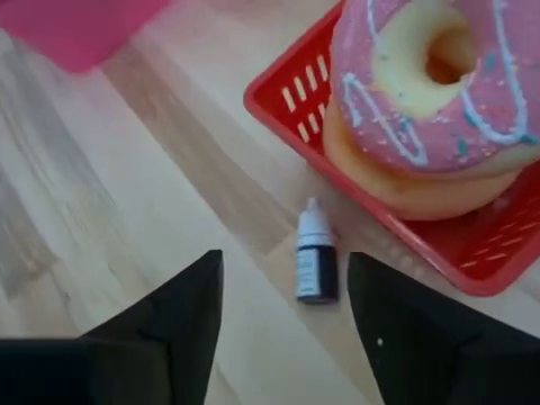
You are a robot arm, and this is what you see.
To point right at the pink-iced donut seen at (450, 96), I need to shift 2 inches right and 2 inches up.
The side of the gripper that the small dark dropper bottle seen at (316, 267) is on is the right.
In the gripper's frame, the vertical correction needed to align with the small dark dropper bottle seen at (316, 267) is 1 inch down.
